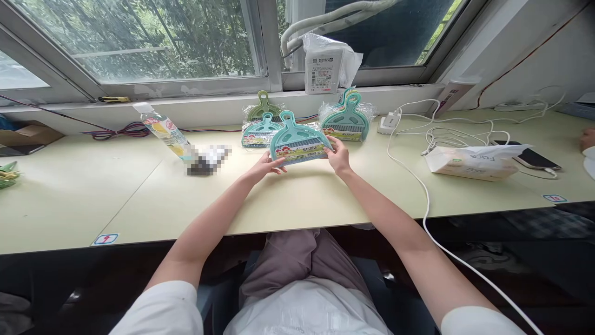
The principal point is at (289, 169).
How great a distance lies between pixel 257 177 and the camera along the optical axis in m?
0.350

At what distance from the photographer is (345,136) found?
533 millimetres

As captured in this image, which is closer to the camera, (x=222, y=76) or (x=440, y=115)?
(x=222, y=76)

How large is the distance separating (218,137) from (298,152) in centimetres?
37.7

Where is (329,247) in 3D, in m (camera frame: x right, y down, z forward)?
(0.121, 0.317, 0.450)

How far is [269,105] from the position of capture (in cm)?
58.1

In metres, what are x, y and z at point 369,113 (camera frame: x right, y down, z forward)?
(0.264, -0.236, 0.484)

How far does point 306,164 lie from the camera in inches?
17.61

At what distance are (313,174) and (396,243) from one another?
0.833 ft

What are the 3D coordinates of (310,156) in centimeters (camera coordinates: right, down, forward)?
(5.9, -4.3, 40.8)

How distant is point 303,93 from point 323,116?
0.588 feet

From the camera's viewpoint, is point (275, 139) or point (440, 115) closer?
point (275, 139)

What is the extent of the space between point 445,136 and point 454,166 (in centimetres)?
28.5

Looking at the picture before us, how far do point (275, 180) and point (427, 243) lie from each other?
33.4 cm

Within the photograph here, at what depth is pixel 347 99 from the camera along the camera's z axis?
0.437 metres

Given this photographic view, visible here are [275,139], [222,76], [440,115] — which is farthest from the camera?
[440,115]

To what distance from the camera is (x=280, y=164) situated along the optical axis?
0.398 meters

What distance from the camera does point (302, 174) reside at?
0.419m

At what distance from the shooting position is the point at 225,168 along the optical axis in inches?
19.06

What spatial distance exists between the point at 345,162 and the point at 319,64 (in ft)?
1.513

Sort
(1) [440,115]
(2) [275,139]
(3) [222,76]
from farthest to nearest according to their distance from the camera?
(1) [440,115]
(3) [222,76]
(2) [275,139]

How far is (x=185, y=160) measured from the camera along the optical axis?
0.473 metres
